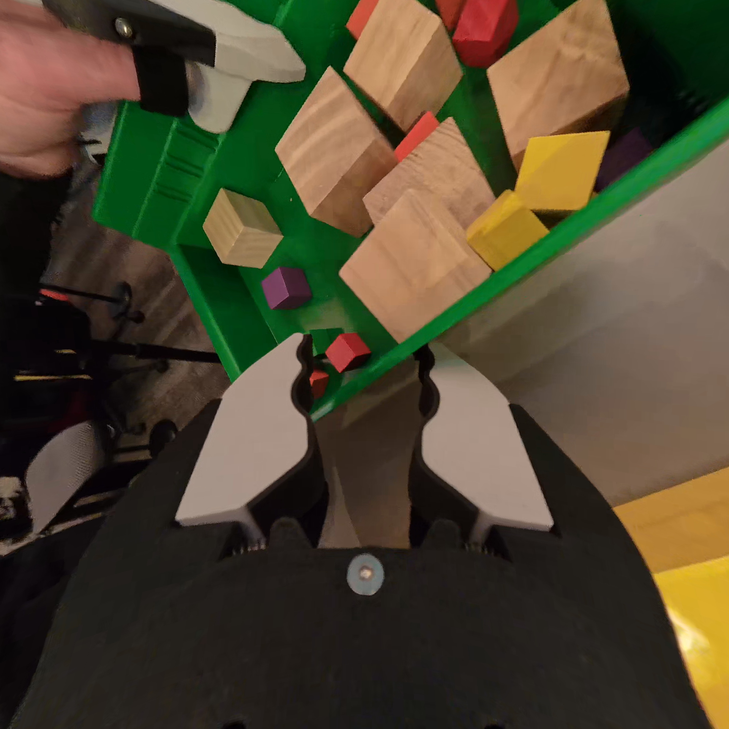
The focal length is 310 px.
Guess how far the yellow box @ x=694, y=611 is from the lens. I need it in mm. Around 169 mm.
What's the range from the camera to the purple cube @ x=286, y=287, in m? Around 0.218 m.
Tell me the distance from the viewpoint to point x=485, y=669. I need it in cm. Looks like 4.0 cm.
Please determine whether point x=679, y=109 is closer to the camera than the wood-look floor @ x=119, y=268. Yes
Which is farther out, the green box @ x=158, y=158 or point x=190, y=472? The green box @ x=158, y=158 is further.
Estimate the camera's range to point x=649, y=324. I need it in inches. The camera is 7.3 in from point x=649, y=324.
